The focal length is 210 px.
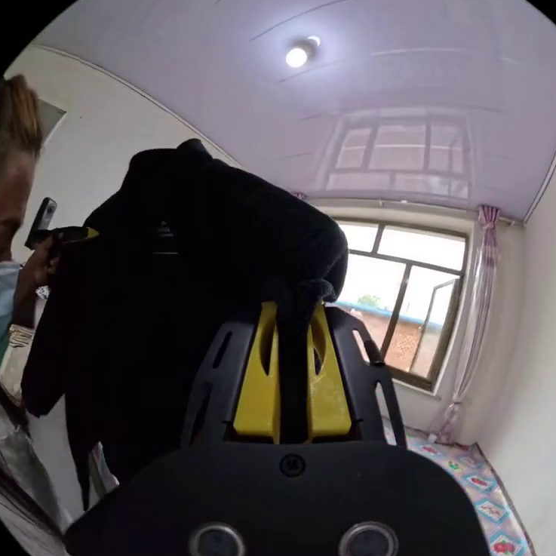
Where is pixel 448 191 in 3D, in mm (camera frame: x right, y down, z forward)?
(1884, -1049, 1835)

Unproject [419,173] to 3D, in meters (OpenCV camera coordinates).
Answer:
(1.493, -1.192, 1.871)

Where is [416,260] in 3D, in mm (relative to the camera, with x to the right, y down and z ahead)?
(1746, -266, 2342)

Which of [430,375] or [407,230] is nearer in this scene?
[430,375]

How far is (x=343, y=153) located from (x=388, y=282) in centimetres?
165.8

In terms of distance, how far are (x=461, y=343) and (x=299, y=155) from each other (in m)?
2.88

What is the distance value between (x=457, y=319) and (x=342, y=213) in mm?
2136

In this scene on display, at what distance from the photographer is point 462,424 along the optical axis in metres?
1.31

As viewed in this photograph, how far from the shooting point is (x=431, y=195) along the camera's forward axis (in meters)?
2.04

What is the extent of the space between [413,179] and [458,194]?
0.56m

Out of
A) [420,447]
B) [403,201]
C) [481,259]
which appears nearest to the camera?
[420,447]

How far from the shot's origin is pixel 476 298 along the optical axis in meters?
1.56

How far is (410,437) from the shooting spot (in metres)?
1.33

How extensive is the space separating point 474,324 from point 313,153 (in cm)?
261.7

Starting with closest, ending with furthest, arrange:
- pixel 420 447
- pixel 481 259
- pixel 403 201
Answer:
pixel 420 447 → pixel 481 259 → pixel 403 201

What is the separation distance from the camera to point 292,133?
2153mm

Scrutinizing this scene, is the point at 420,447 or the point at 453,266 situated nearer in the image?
the point at 420,447

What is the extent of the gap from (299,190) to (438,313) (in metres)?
2.62

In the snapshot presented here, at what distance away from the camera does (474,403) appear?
131.3 cm

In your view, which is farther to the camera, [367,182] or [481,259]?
[367,182]

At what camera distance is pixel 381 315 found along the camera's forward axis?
2.41m

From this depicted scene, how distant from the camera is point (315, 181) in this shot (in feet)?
9.35

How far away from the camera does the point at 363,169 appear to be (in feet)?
7.37
